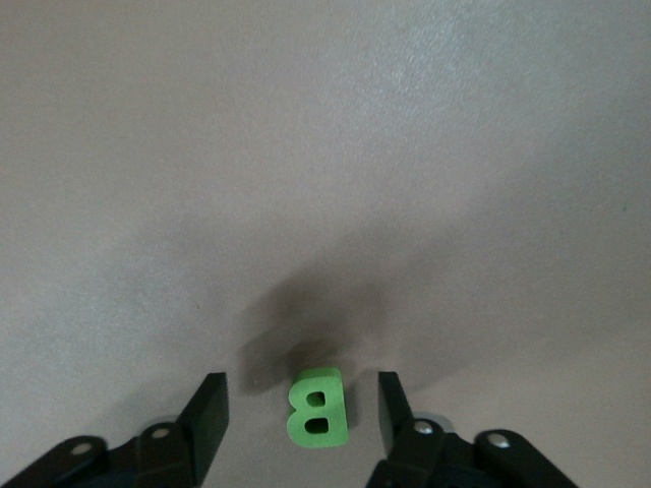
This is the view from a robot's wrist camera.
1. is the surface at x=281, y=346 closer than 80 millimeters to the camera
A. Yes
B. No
B. No
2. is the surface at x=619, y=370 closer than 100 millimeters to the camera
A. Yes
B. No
B. No
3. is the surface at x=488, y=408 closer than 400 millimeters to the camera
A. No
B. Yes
B. Yes
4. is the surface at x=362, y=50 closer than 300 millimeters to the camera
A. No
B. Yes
B. Yes
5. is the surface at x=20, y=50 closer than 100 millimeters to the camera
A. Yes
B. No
B. No
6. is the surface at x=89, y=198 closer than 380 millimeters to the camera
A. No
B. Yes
B. Yes
